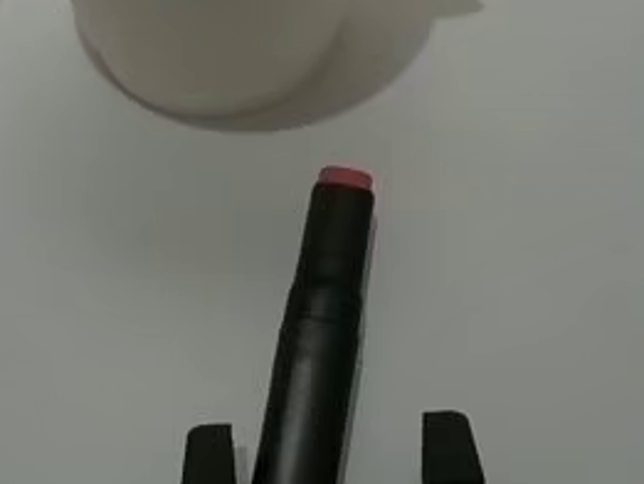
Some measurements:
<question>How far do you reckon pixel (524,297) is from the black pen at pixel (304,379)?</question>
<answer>2.2 inches.</answer>
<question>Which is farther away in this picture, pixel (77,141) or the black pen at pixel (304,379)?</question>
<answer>Pixel (77,141).</answer>
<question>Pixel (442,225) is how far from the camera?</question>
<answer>8.6 inches.</answer>
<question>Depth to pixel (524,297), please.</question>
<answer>8.3 inches.</answer>
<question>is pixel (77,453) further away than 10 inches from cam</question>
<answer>No.</answer>
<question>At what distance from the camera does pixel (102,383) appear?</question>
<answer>7.9 inches.</answer>
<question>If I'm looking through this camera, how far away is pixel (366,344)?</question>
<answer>8.1 inches.</answer>
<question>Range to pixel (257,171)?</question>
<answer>8.8 inches.</answer>
